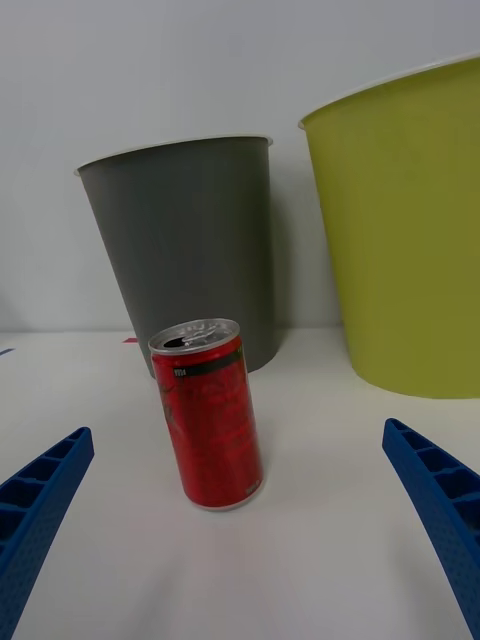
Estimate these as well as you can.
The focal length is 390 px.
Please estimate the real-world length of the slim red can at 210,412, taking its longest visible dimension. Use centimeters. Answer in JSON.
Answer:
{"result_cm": 11.2}
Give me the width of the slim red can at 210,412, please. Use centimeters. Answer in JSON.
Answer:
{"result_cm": 5.0}
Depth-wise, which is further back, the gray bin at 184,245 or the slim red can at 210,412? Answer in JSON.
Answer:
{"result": "gray bin"}
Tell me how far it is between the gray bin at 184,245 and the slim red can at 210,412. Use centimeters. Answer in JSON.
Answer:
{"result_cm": 18.9}
